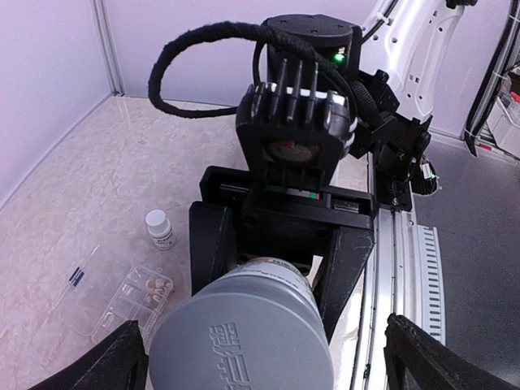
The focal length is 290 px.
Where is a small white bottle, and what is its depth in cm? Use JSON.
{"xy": [158, 223], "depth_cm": 36.6}
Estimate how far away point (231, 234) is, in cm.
15.1
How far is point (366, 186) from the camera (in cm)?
50.0
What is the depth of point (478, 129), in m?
0.566
